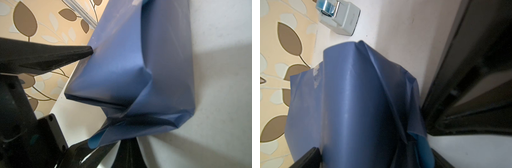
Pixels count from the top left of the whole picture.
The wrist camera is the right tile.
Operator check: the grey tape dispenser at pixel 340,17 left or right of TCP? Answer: left
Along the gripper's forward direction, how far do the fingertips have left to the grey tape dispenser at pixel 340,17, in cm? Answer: roughly 18 centimetres
